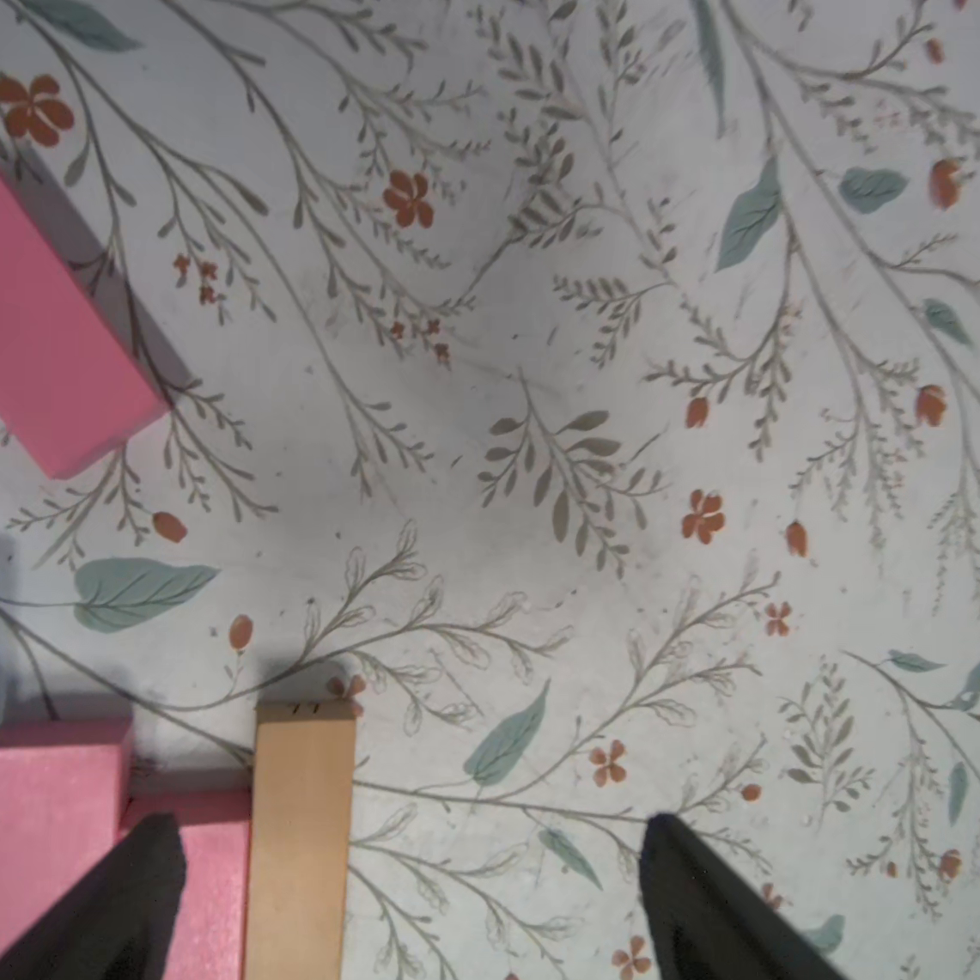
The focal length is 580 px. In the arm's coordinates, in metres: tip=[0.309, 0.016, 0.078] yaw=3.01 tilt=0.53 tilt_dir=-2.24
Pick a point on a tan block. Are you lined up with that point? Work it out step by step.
Tan block: at (298, 856)
Where the gripper would land: (350, 727)
Gap right in the picture: about -0.012 m
Gap up in the picture: about -0.029 m
Picture right, in the arm's axes = (cos(yaw), sin(yaw)) = (cos(3.01), sin(3.01)) = (-0.991, 0.131)
Picture up, in the arm's axes = (-sin(yaw), cos(yaw)) = (-0.131, -0.991)
Move = gap right * picture right + gap up * picture up = -0.012 * (-0.991, 0.131) + (-0.029) * (-0.131, -0.991) = (0.016, 0.027) m
Goal = tip + move = (0.309, 0.016) + (0.016, 0.027) = (0.325, 0.043) m
Distance to move = sqrt(0.016^2 + 0.027^2) = 0.031 m
Lined up (within 0.02 m)? 0.031 >= 0.02, so no
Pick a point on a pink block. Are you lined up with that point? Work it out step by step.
Pink block: at (210, 920)
Where the gripper would land: (350, 727)
Gap right in the picture: about -0.033 m
Gap up in the picture: about -0.040 m
Picture right, in the arm's axes = (cos(yaw), sin(yaw)) = (cos(3.01), sin(3.01)) = (-0.991, 0.131)
Picture up, in the arm's axes = (-sin(yaw), cos(yaw)) = (-0.131, -0.991)
Move = gap right * picture right + gap up * picture up = -0.033 * (-0.991, 0.131) + (-0.040) * (-0.131, -0.991) = (0.038, 0.035) m
Goal = tip + move = (0.309, 0.016) + (0.038, 0.035) = (0.347, 0.051) m
Distance to move = sqrt(0.038^2 + 0.035^2) = 0.052 m
Lined up (within 0.02 m)? 0.052 >= 0.02, so no
